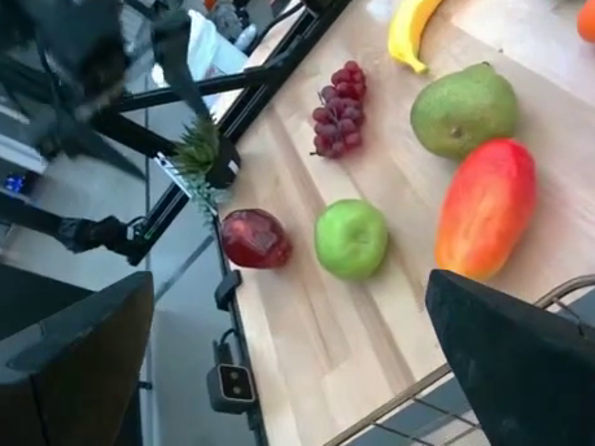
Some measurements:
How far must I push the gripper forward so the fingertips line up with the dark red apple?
Roughly 36.3 cm.
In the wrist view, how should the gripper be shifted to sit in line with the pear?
Right by 16.0 cm; up by 1.9 cm.
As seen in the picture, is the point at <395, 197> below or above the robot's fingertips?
Above.
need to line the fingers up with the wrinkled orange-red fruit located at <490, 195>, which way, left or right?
Right.
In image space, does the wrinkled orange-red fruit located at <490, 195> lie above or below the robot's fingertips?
Above.
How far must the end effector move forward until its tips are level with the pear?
Roughly 24.4 cm.
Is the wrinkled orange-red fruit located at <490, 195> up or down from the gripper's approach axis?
Down.
